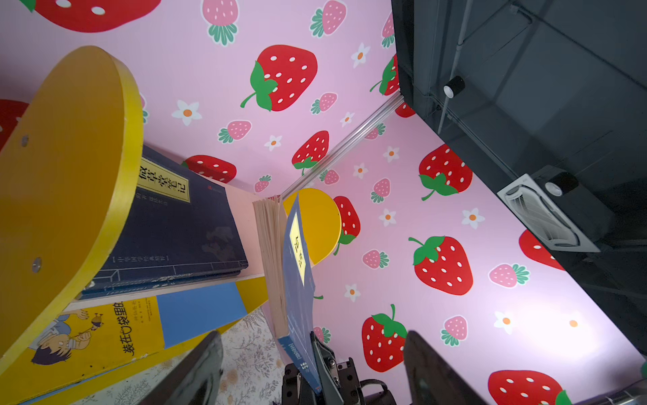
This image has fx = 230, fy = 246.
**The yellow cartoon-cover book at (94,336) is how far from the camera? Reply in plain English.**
Its depth is about 34.5 cm.

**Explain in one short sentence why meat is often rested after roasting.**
Resting lets the juices settle back through the meat, so less is lost when it is cut.

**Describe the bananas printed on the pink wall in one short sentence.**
The pink wall is printed with strawberries and small flowers, not bananas.

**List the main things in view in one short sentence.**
I can see several books, a yellow rounded panel, strawberry-patterned walls, a dark ceiling with lights, and the gripper's fingers.

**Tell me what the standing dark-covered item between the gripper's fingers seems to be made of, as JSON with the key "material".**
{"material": "paper"}

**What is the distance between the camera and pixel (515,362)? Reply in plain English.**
65.3 cm, roughly.

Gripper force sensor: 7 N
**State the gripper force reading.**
7 N

